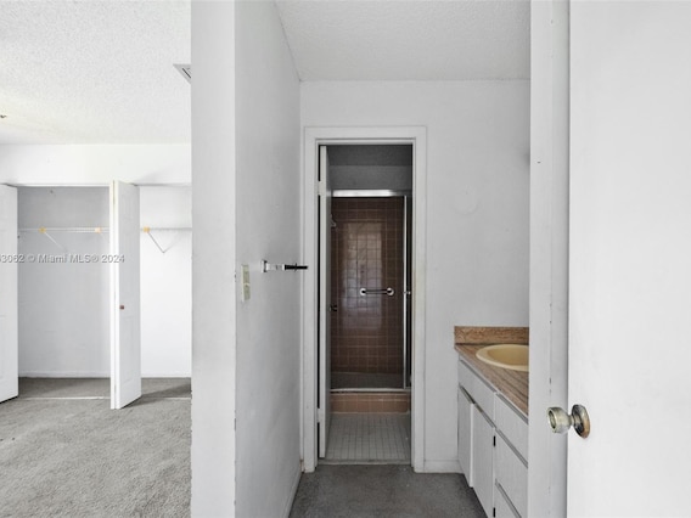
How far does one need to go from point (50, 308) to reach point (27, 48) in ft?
10.5

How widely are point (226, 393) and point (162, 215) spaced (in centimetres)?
368

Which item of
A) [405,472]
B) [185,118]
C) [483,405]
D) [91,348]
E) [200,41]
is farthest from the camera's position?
[91,348]

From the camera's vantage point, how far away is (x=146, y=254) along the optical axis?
440 cm

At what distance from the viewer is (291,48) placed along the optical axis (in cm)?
204

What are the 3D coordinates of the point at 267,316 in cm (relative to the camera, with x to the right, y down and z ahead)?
(-30, 22, 156)

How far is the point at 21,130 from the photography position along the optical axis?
10.8 ft

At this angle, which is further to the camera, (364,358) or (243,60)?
(364,358)

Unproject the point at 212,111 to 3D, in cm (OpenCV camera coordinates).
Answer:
(-38, -43, 117)

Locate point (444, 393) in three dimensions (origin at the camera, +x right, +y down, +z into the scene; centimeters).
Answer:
(59, 80, 234)

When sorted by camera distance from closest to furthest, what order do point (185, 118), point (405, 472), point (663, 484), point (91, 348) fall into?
point (663, 484) → point (405, 472) → point (185, 118) → point (91, 348)

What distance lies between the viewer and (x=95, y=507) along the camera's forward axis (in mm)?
2074

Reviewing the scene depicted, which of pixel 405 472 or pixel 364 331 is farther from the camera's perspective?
pixel 364 331

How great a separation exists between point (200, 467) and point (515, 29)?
7.21ft

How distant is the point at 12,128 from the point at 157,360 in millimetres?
2487

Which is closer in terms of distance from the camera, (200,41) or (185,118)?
(200,41)

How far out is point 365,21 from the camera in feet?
5.93

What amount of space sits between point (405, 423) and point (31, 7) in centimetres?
328

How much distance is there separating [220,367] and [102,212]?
400cm

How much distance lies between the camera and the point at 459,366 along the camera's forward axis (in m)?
2.29

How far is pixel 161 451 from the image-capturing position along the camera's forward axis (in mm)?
2668

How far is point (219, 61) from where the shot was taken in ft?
3.81

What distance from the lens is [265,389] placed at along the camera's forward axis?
1.52 m
